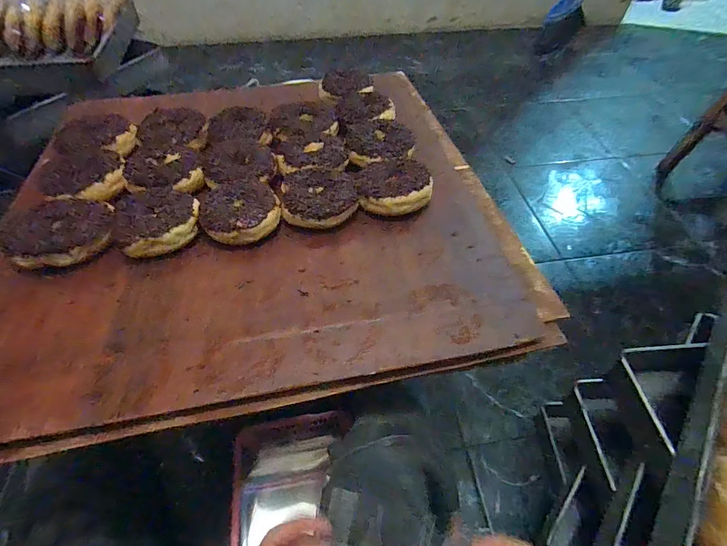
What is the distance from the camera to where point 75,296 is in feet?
1.228

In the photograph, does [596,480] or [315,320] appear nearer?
[315,320]

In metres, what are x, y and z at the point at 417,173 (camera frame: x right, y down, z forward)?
(0.066, -0.123, 0.454)

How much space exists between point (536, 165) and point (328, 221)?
113.2cm

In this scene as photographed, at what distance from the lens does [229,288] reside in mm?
380

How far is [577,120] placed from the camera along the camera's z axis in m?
1.485

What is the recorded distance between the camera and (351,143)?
1.634 ft

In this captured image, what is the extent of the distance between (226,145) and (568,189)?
111.4 centimetres

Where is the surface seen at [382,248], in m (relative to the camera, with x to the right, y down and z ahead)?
(0.021, -0.028, 0.415)

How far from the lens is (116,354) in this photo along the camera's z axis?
1.091 ft

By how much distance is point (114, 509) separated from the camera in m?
0.460

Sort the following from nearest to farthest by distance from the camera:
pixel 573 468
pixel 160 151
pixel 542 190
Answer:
pixel 160 151 < pixel 573 468 < pixel 542 190

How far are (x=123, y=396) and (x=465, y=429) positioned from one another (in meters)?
0.589

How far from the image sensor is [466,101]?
1.634 meters

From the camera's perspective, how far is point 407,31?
2.027 m

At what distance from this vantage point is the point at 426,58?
1876 millimetres

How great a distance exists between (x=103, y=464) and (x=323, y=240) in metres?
0.403

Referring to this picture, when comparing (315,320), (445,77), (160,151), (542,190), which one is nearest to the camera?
(315,320)

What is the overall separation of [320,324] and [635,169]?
1.377 metres

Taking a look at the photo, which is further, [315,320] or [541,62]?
[541,62]

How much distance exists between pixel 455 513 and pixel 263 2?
2.302 m

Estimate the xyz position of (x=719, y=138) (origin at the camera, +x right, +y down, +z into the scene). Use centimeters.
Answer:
(111.5, -42.2, 114.8)
